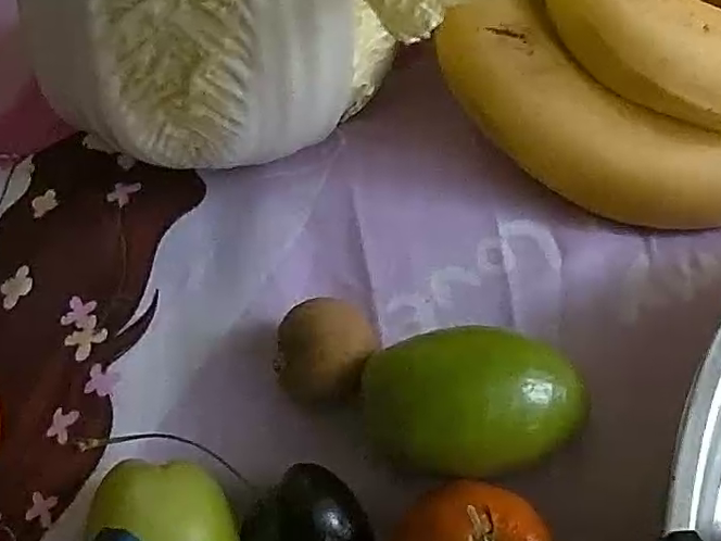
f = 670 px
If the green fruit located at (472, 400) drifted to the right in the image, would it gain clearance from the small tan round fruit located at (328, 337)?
Yes.
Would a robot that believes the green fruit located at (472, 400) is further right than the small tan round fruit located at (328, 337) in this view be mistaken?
No.
